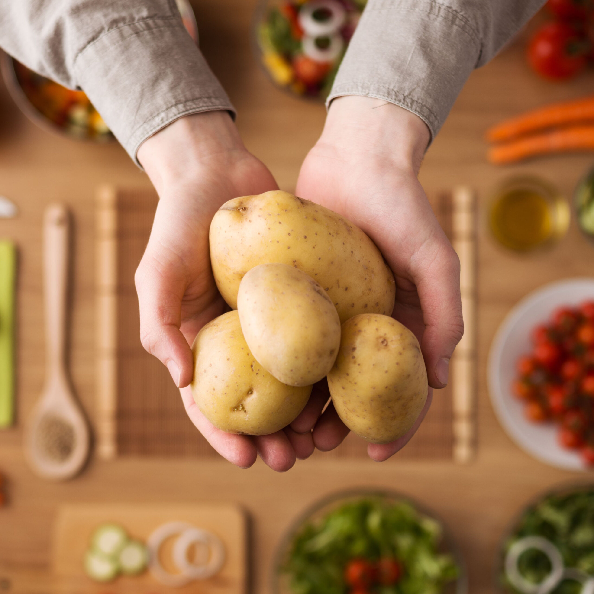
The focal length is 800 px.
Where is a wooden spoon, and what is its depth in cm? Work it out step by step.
Pixel: (58, 395)
Opposite edges: (56, 205), (58, 478)
Apparent size = √((58 - 56)² + (478 - 205)²) = 273 px
Physical size ≈ 29.3 cm
Distance = focal length · physical size / apparent size = 800 · 29.3 / 273 = 85.9 cm
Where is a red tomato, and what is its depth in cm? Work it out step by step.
Pixel: (558, 52)
Opposite edges: (528, 50), (587, 53)
Apparent size = √((587 - 528)² + (53 - 50)²) = 59 px
Physical size ≈ 6.1 cm
Distance = focal length · physical size / apparent size = 800 · 6.1 / 59 = 82.7 cm
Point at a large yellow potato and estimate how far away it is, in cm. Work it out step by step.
Pixel: (299, 250)
Opposite edges: (212, 221), (394, 282)
Apparent size = √((394 - 212)² + (282 - 221)²) = 192 px
Physical size ≈ 13.3 cm
Distance = focal length · physical size / apparent size = 800 · 13.3 / 192 = 55.4 cm
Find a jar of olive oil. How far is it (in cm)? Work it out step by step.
Pixel: (528, 214)
Opposite edges: (489, 214), (569, 214)
Apparent size = 569 - 489 = 80 px
Physical size ≈ 8.4 cm
Distance = focal length · physical size / apparent size = 800 · 8.4 / 80 = 84.0 cm
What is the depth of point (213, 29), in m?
0.845
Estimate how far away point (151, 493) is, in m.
0.867
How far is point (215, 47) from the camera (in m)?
0.846
